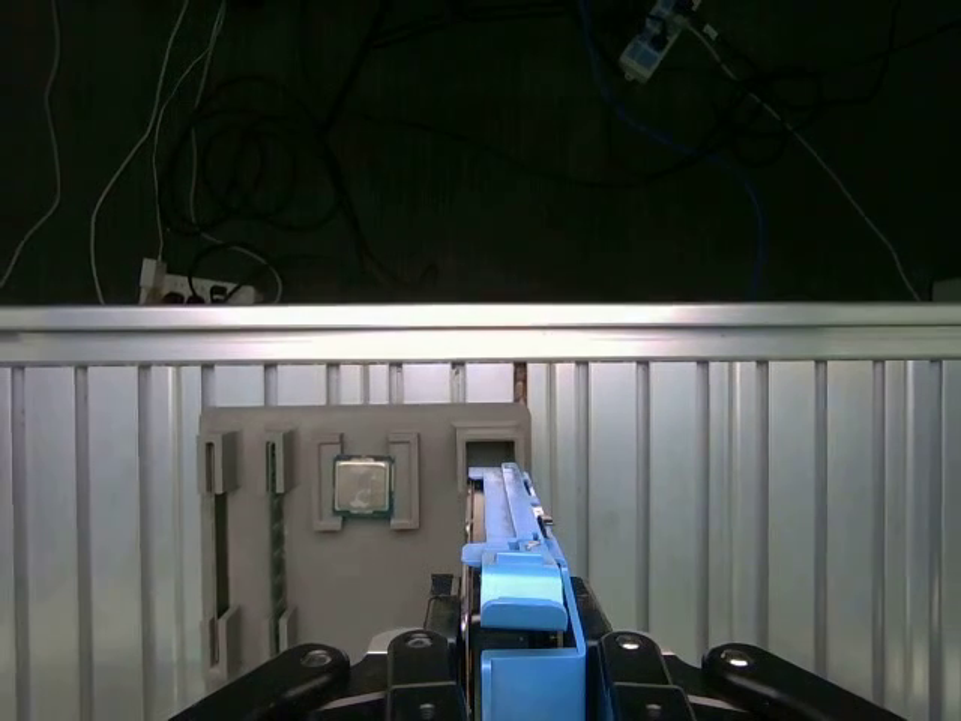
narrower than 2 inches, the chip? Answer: Yes
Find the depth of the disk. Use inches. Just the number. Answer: 7.1
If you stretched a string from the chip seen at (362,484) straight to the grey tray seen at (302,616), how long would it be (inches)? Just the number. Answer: 3.7
